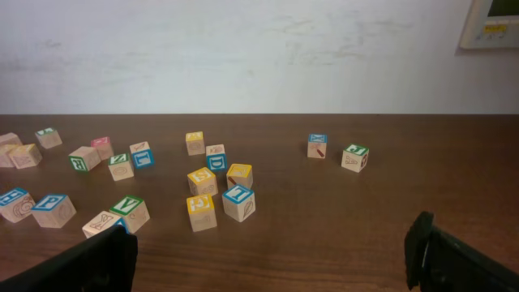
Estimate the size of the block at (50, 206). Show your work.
Physical size ≈ 4.2 cm
Opposite edges: (43, 198), (65, 223)
Size in pixels = sqrt((65 - 43)^2 + (223 - 198)^2) = 33 px
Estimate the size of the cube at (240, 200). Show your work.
Physical size ≈ 4.5 cm
Opposite edges: (226, 213), (252, 190)
Size in pixels = sqrt((252 - 226)^2 + (213 - 190)^2) = 35 px
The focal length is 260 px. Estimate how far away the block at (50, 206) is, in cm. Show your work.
Distance from the camera = focal length * physical size / size in pixels = 260 * 4.2 / 33 = 33.1 cm
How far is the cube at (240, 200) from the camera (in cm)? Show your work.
Distance from the camera = focal length * physical size / size in pixels = 260 * 4.5 / 35 = 33.4 cm
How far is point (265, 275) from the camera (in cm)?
26.6
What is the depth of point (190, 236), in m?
0.314
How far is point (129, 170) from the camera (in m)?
0.422
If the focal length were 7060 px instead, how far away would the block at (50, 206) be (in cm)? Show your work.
Distance from the camera = focal length * physical size / size in pixels = 7060 * 4.2 / 33 = 898.5 cm
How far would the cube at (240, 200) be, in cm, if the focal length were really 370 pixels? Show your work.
Distance from the camera = focal length * physical size / size in pixels = 370 * 4.5 / 35 = 47.6 cm
